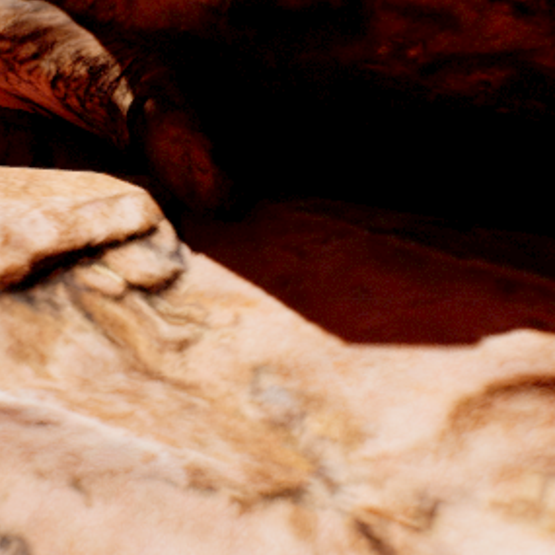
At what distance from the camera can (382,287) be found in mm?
6184

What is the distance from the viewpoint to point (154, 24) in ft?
27.5

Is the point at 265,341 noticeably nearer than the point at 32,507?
No

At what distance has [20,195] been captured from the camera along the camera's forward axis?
25.9ft

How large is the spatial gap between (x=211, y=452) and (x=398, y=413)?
5.02 ft

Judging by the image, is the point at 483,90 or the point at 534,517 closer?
the point at 534,517

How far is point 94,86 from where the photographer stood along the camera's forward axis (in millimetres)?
8426

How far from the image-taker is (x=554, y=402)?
189 inches

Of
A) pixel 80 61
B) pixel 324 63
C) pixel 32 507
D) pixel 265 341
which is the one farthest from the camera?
pixel 80 61

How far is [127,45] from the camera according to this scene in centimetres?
834

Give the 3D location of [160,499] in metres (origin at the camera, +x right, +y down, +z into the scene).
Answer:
(-0.89, 1.60, 4.82)

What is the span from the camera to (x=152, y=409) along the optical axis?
585cm

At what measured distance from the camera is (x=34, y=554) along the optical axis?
4.69 meters

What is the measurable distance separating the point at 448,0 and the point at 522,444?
4.03 metres

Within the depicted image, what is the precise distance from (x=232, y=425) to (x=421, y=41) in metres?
4.30

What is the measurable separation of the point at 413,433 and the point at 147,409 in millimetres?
2312

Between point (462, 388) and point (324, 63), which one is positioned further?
point (324, 63)

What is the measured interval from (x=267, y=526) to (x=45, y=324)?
10.5ft

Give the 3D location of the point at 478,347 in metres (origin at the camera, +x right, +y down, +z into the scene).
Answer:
(1.54, 0.50, 5.32)

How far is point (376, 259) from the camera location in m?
6.51

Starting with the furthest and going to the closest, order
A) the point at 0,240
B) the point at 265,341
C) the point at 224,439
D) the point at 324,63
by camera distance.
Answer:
the point at 324,63
the point at 0,240
the point at 265,341
the point at 224,439

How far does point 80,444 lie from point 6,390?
1.24m

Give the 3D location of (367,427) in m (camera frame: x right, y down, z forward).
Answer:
(0.68, 1.16, 5.42)
